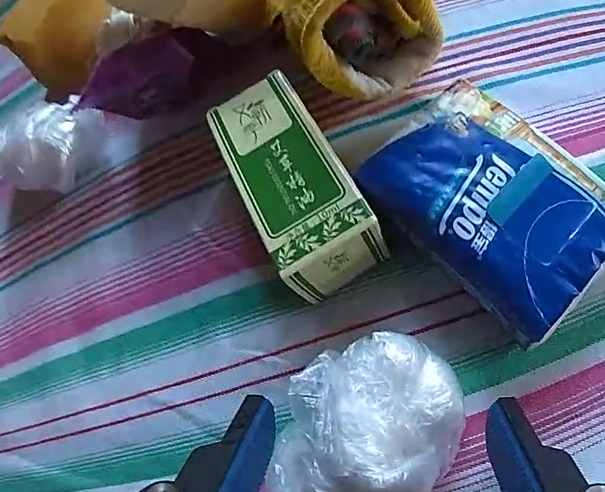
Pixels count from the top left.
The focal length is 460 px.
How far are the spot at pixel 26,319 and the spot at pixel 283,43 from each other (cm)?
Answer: Estimated: 17 centimetres.
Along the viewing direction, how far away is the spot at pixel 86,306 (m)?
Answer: 0.18 metres or so.
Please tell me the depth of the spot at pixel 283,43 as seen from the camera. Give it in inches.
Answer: That's 8 inches.
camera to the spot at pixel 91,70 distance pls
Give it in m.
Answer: It's about 0.23 metres away.
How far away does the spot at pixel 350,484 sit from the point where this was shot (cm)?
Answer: 10 centimetres from the camera.
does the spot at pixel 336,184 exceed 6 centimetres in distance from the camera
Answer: yes
